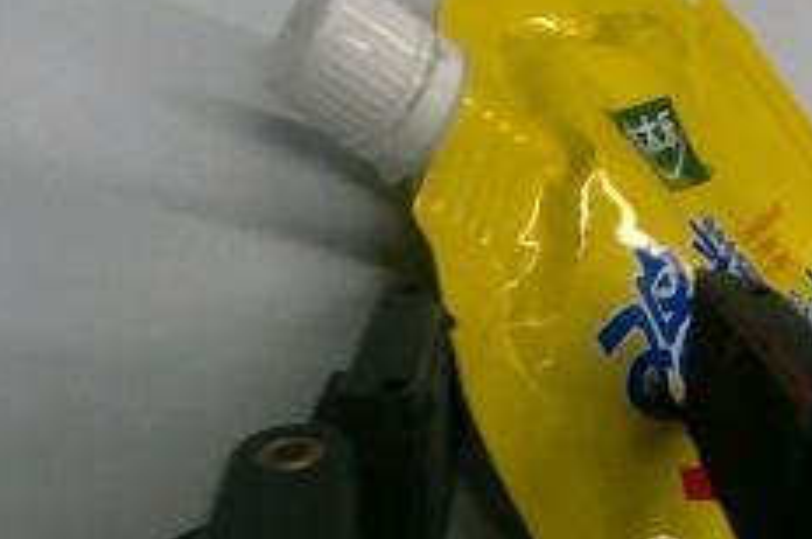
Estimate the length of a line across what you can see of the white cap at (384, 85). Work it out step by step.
Actual size ≈ 2.3 cm
Edge pixels: (292, 14), (447, 133)
Size in the image = √((447 − 292)² + (133 − 14)²) = 195 px
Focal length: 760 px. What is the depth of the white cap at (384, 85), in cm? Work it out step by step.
Distance from the camera = focal length × actual size / size in the image = 760 × 2.3 / 195 = 9.0 cm
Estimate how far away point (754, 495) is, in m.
0.080
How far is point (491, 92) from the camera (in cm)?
10.7
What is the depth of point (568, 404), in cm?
9.4
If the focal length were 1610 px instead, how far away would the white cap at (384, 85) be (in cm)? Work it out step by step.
Distance from the camera = focal length × actual size / size in the image = 1610 × 2.3 / 195 = 19.0 cm
